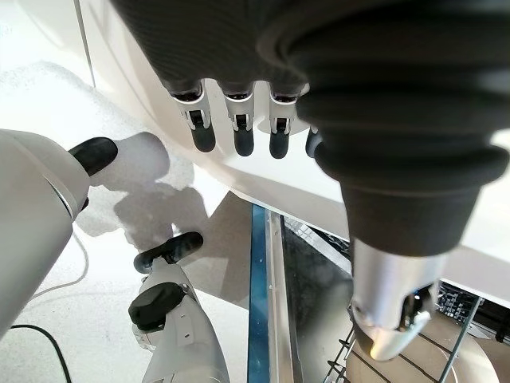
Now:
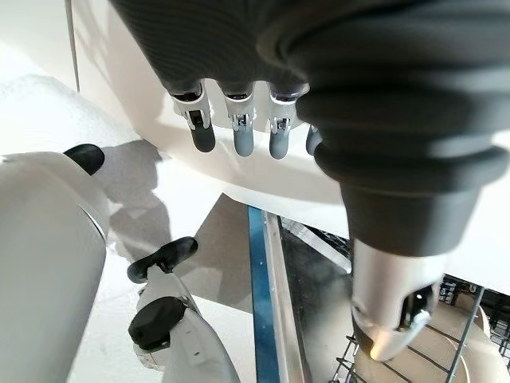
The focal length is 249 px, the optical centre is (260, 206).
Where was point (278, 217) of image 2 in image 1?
[281, 216]
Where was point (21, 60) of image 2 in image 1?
[43, 54]
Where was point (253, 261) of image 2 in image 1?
[253, 258]
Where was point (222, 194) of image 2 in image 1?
[229, 191]
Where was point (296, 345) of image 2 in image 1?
[289, 343]
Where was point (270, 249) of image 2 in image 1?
[271, 247]
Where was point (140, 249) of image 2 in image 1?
[147, 240]
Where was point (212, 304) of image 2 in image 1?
[213, 299]
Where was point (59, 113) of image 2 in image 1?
[77, 107]
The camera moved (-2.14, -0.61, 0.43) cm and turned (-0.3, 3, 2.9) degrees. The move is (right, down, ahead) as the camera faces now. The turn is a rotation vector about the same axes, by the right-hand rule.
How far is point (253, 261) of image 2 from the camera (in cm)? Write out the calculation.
Same point in image 1: (253, 258)
Lens distortion: small
Without the rotation = (253, 258) rotated by (0.3, -3, -2.9) degrees = (243, 257)
Parallax in x = 243 - 253 = -10 px
Pixels from centre = 243 - 260 = -17 px
Depth = (focal length × move right - pixels from centre × move ahead) / parallax = (249 × (-2.14) - (-17) × 0.43) / (-10) = (-532.86 - (-7.31)) / (-10) = -525.55 / (-10) = 52.6 cm
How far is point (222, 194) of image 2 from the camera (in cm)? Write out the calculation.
Same point in image 1: (229, 191)
Lens distortion: small
Without the rotation = (229, 191) rotated by (0.3, -3, -2.9) degrees = (215, 191)
Parallax in x = 215 - 222 = -7 px, too small to triangulate
Depth by eye ≈ 76.7 cm
